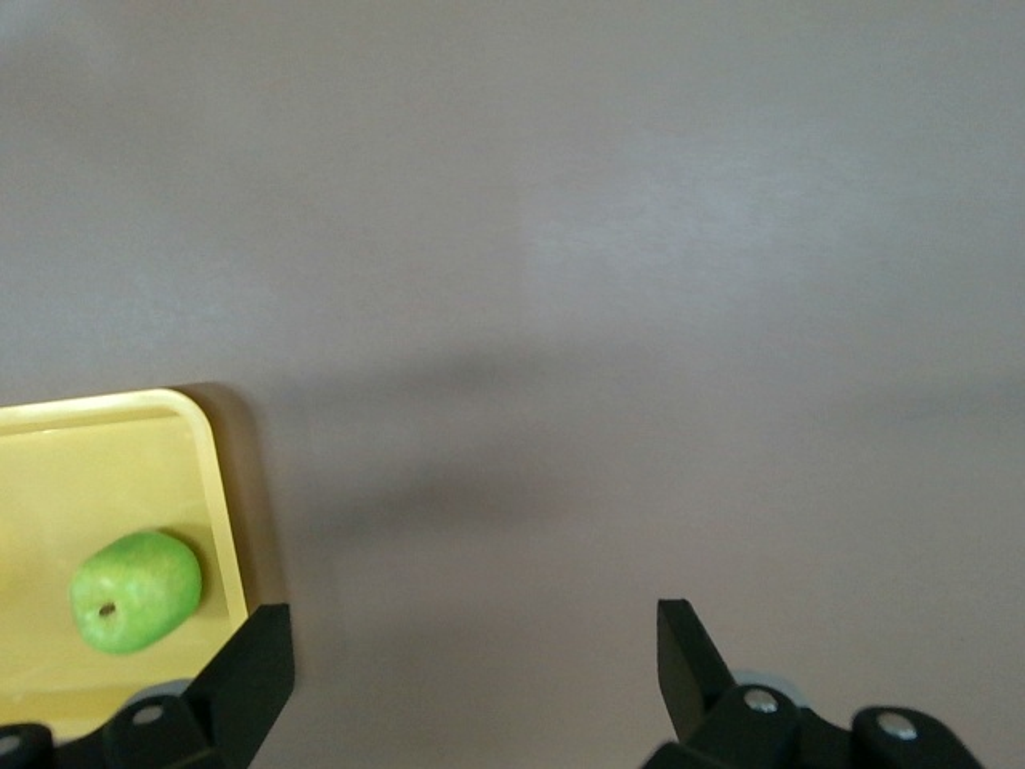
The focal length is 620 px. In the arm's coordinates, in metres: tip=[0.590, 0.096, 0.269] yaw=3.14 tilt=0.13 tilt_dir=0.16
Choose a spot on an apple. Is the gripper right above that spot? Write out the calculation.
Apple: at (136, 588)
Going straight down, the gripper lands at: (545, 418)
Gap right in the picture: about -0.273 m
Gap up in the picture: about -0.106 m
Picture right, in the arm's axes = (cos(yaw), sin(yaw)) = (cos(3.14), sin(3.14)) = (-1.000, 0.002)
Picture up, in the arm's axes = (-sin(yaw), cos(yaw)) = (-0.002, -1.000)
Move = gap right * picture right + gap up * picture up = -0.273 * (-1.000, 0.002) + (-0.106) * (-0.002, -1.000) = (0.273, 0.105) m
Target = tip + move = (0.590, 0.096) + (0.273, 0.105) = (0.863, 0.201) m
Length of the move = sqrt(0.273^2 + 0.105^2) = 0.292 m
Lined up (within 0.02 m)? 0.292 >= 0.02, so no
